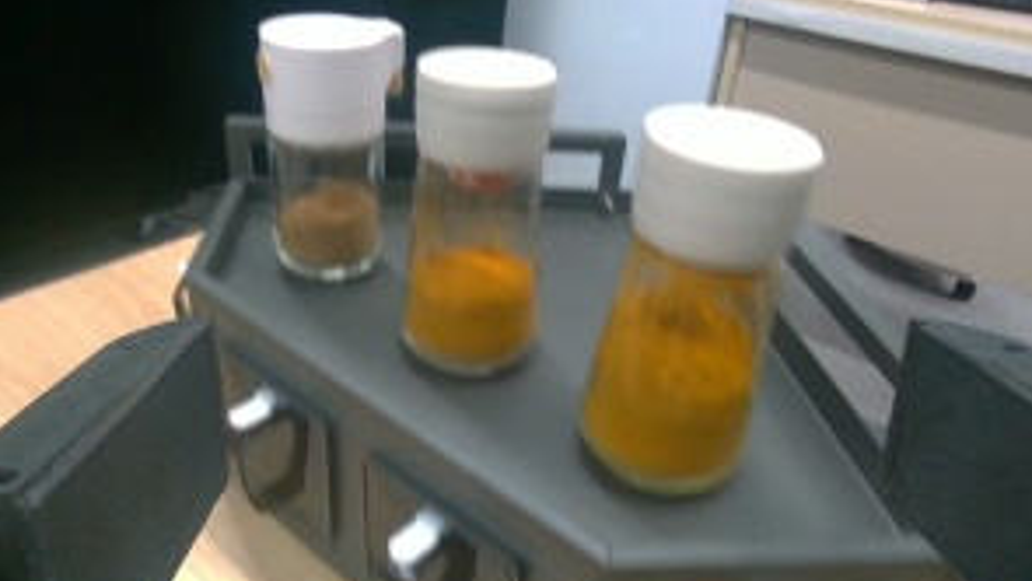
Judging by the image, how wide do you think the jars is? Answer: About 50 millimetres.
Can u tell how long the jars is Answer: About 141 millimetres.
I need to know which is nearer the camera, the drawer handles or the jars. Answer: The jars.
